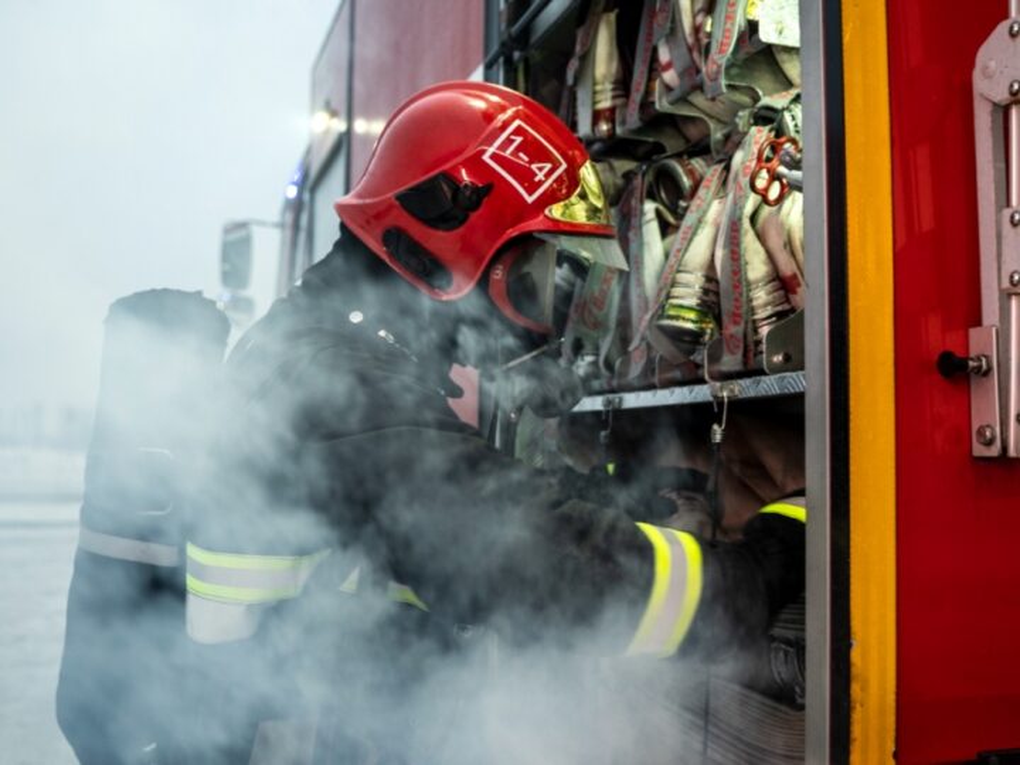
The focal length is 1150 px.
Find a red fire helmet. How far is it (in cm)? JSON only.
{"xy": [473, 187], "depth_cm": 145.8}
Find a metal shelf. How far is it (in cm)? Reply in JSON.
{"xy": [699, 394], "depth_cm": 152.4}
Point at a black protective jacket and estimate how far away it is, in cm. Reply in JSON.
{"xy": [412, 510], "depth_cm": 119.2}
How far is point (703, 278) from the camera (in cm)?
157.9
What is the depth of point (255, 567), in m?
1.265
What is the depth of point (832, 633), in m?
1.069
